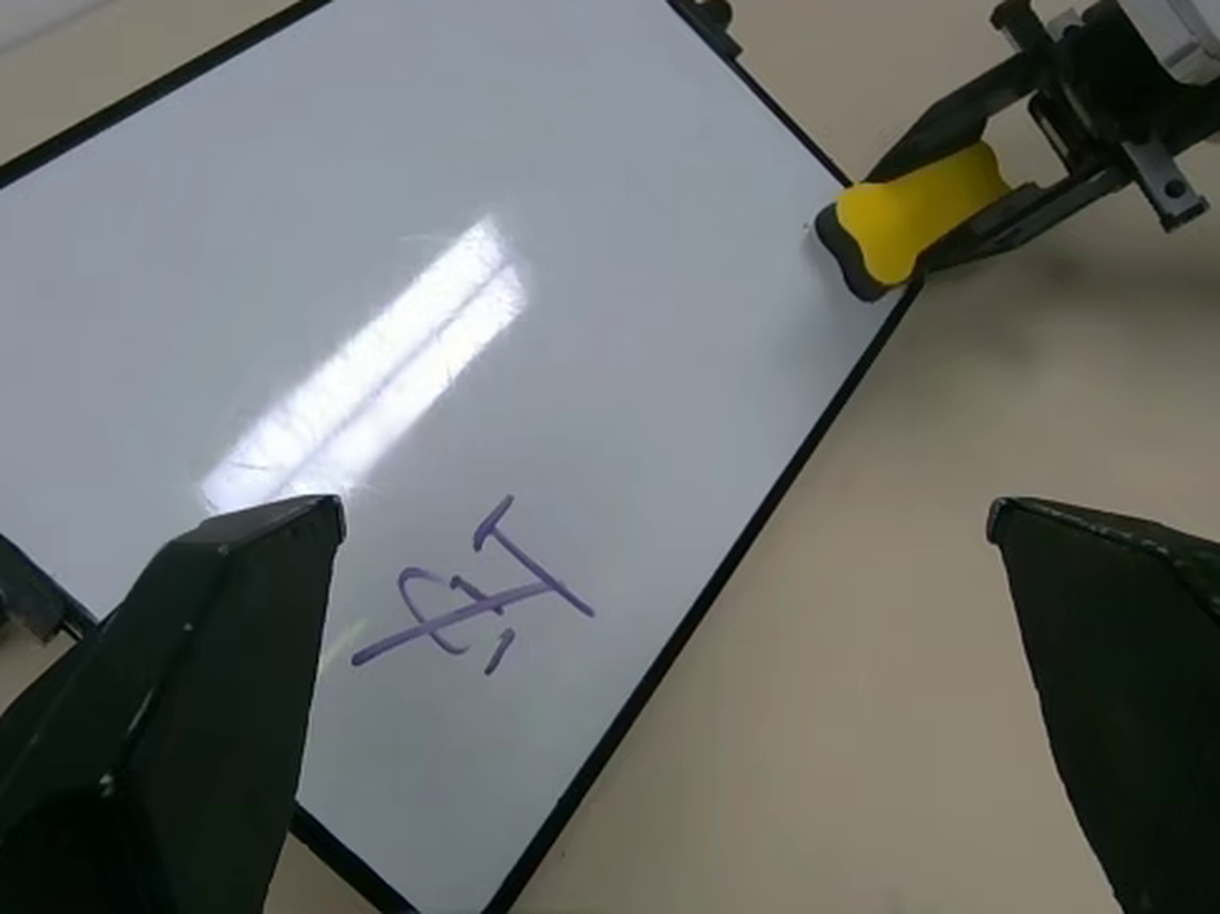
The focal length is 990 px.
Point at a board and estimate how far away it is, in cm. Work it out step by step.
Position in the image: (453, 254)
Opposite edges: (136, 96), (704, 606)
Apparent span = √((704 − 136)² + (606 − 96)²) = 763 px
Actual span ≈ 20.6 cm
Distance = focal length × actual span ÷ apparent span = 990 × 20.6 ÷ 763 = 26.7 cm
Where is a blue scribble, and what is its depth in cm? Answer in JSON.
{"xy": [485, 603], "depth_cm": 25.1}
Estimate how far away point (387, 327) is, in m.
0.266
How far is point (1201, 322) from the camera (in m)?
0.369
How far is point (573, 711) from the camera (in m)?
0.252
